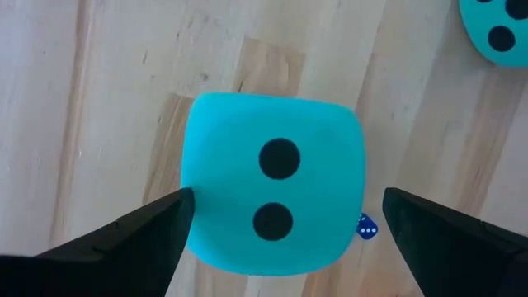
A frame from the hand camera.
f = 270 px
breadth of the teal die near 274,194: 8 cm
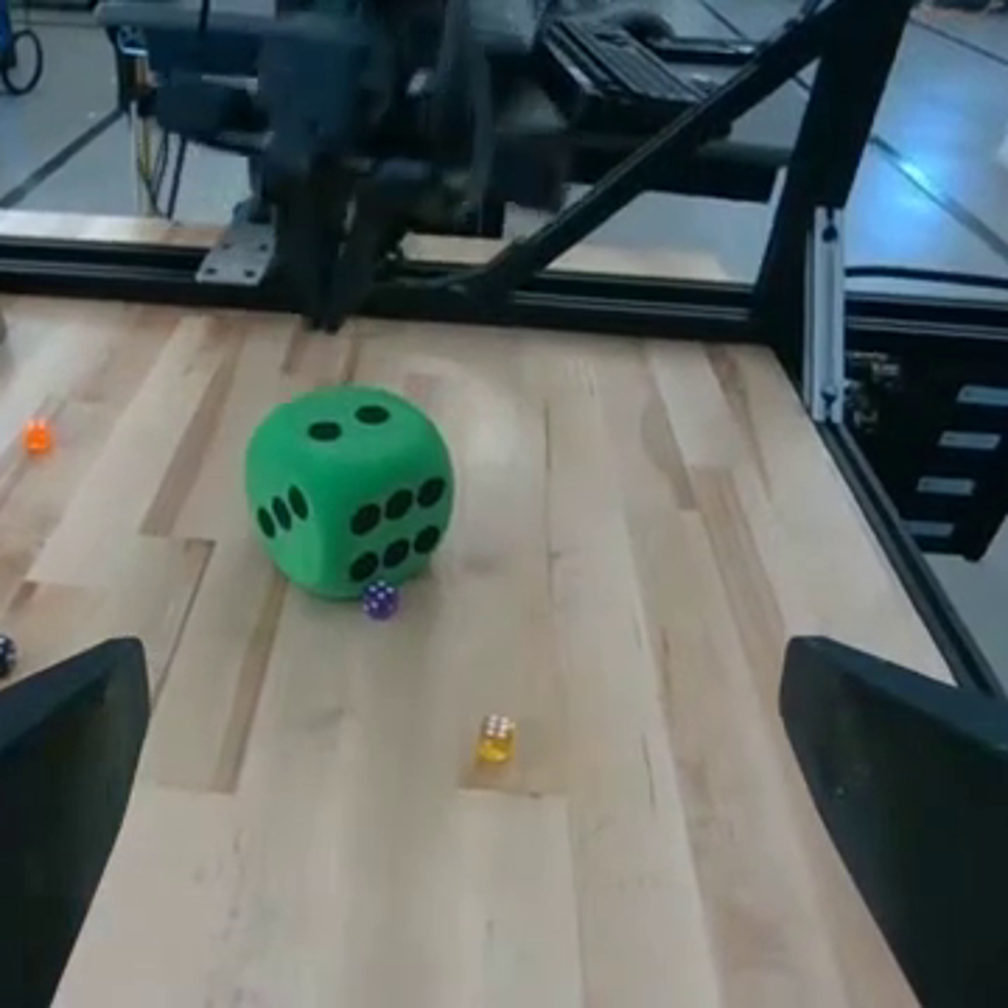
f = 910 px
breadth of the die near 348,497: 10 cm
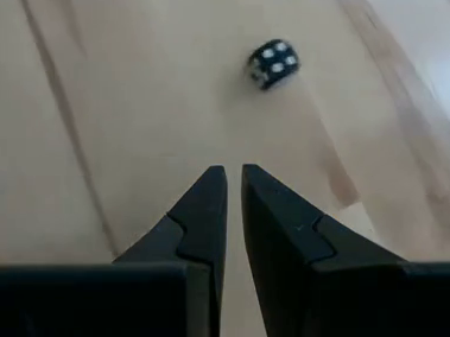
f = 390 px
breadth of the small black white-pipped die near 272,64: 2 cm
